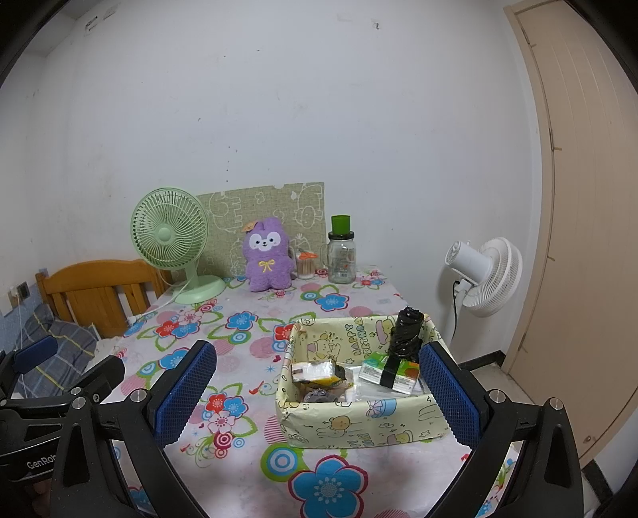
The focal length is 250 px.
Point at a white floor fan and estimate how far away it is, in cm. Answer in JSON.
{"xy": [490, 270], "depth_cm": 65.8}
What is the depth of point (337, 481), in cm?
19.6
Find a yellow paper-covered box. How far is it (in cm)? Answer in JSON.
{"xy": [346, 340], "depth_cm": 34.3}
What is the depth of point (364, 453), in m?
0.23
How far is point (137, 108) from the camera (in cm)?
53.8
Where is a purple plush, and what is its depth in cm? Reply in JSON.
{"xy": [269, 267], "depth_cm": 66.0}
